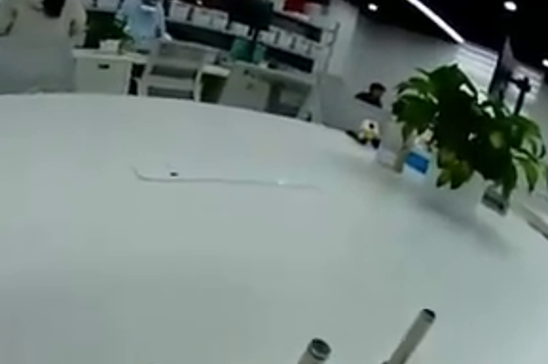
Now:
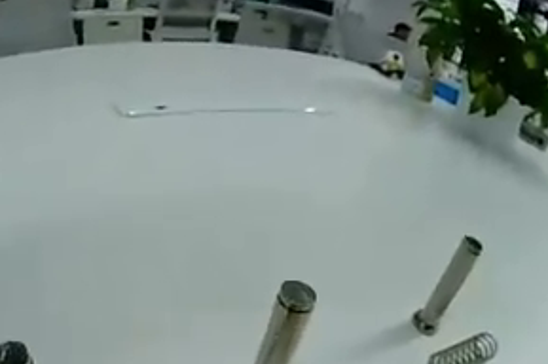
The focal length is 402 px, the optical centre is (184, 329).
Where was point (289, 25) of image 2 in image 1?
[270, 83]
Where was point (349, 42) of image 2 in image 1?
[327, 105]
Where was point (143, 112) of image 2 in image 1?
[157, 177]
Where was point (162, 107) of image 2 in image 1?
[175, 173]
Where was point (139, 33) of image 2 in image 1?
[127, 79]
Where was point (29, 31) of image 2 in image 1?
[34, 71]
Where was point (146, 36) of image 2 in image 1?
[133, 84]
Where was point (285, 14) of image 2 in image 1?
[271, 75]
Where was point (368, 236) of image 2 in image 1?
[348, 302]
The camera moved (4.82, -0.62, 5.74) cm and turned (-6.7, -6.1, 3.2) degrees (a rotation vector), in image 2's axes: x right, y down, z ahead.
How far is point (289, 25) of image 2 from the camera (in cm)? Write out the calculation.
Same point in image 1: (270, 83)
Lens distortion: too large to triangulate
Depth by eye ~ 132.3 cm
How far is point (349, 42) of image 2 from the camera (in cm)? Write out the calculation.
Same point in image 1: (327, 105)
Lens distortion: too large to triangulate
Depth by eye ~ 135.8 cm
